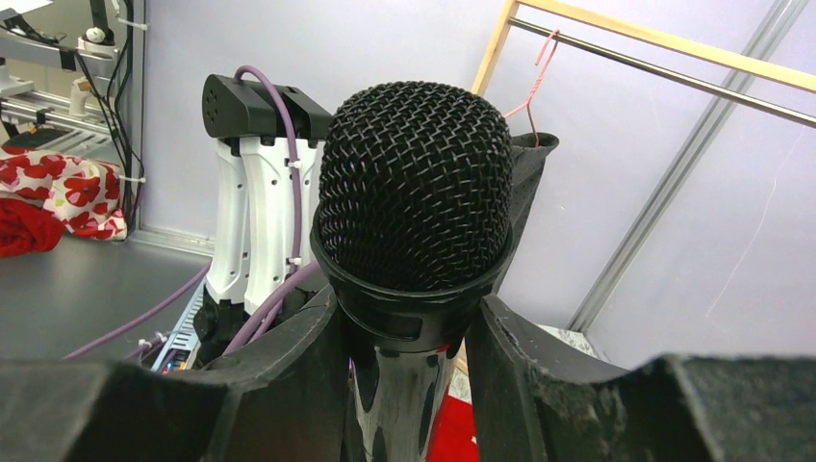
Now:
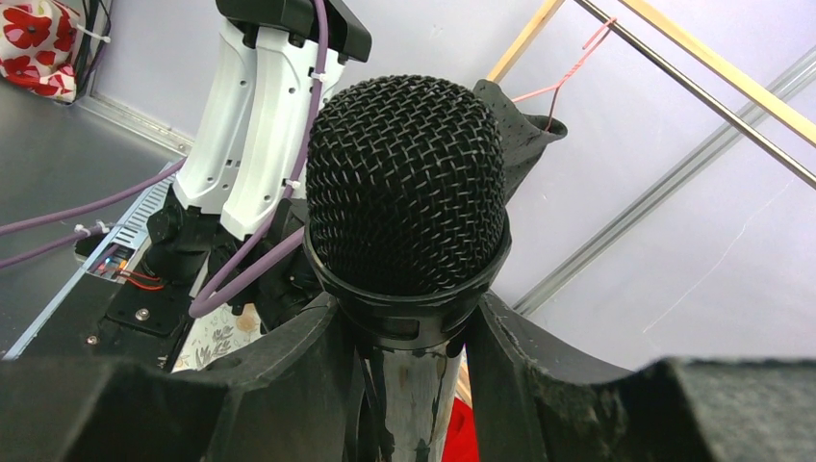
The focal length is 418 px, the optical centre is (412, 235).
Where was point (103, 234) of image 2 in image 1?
[162, 343]
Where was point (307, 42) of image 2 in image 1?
[277, 139]
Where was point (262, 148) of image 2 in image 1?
[259, 233]
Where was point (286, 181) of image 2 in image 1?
[289, 260]
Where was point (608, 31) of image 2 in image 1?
[556, 42]
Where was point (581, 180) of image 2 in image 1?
[593, 181]
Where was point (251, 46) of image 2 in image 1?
[238, 155]
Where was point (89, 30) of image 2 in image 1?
[129, 176]
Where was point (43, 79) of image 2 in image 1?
[100, 226]
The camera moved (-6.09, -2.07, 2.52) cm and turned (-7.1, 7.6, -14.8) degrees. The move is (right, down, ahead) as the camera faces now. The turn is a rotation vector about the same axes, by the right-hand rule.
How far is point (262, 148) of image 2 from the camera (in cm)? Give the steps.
Same point in image 1: (259, 233)
Lens distortion: small
Corrected for the turn = (259, 233) rotated by (7.1, -7.6, 14.8) degrees = (203, 130)
Disparity in x = 203 − 262 = -59 px
Pixels from centre = 203 − 412 = -209 px
Depth = (focal length × move right − pixels from centre × move ahead) ÷ disparity = (418 × (-6.09) − (-209) × 2.52) ÷ (-59) = (-2545.62 − (-526.68)) ÷ (-59) = -2018.94 ÷ (-59) = 34.2 cm
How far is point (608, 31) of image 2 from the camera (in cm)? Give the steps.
Same point in image 1: (556, 42)
Lens distortion: small
Corrected for the turn = (556, 42) rotated by (7.1, -7.6, 14.8) degrees = (555, 24)
Disparity in x = 555 − 608 = -53 px
Pixels from centre = 555 − 412 = 143 px
Depth = (focal length × move right − pixels from centre × move ahead) ÷ disparity = (418 × (-6.09) − 143 × 2.52) ÷ (-53) = (-2545.62 − 360.36) ÷ (-53) = -2905.98 ÷ (-53) = 54.8 cm
